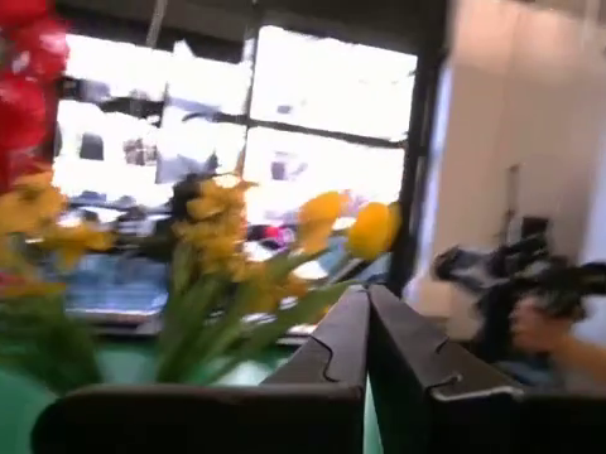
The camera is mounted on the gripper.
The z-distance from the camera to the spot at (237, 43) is 316.8cm.
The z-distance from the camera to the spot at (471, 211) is 326.6cm.
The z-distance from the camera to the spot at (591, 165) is 283.7cm.
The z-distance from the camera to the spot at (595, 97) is 283.7cm.
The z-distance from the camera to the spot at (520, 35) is 310.7cm.
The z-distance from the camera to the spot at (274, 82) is 329.7cm.
